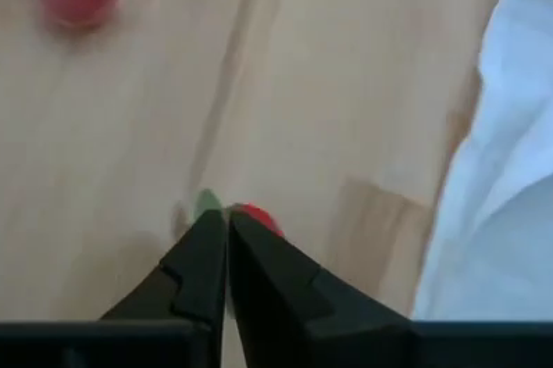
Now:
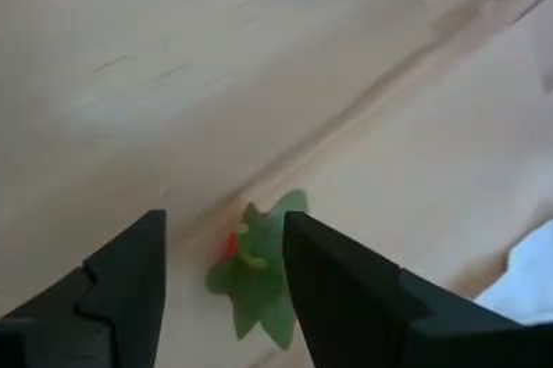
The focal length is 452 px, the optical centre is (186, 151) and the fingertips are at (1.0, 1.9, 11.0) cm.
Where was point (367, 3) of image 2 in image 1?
[169, 13]
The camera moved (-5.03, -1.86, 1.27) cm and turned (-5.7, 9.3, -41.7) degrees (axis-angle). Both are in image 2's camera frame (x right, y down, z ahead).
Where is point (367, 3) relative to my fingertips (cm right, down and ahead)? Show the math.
In image 1: (169, 13)
Lens distortion: small
Corrected for the turn = (169, 13) rotated by (5.7, -9.3, 41.7) degrees = (216, -35)
Parallax in x = 216 - 367 = -151 px
Pixels from centre = 216 - 186 = 30 px
Depth = (focal length · move right - pixels from centre · move ahead) / parallax = (452 · (-5.03) - 30 · 1.27) / (-151) = (-2273.56 - 38.1) / (-151) = -2311.66 / (-151) = 15.3 cm
Right of the camera = (x - centre x) · depth / focal length = (367 - 186) · 15.3 / 452 = 6.1 cm
Down from the camera = (y - centre y) · depth / focal length = (3 - 151) · 15.3 / 452 = -5.0 cm
Offset = (right, down, depth) - fingertips = (6.1, -5.0, 15.3) - (1.0, 1.9, 11.0) = (5.1, -6.9, 4.3) cm
Would closing now pinch that exact spot? no
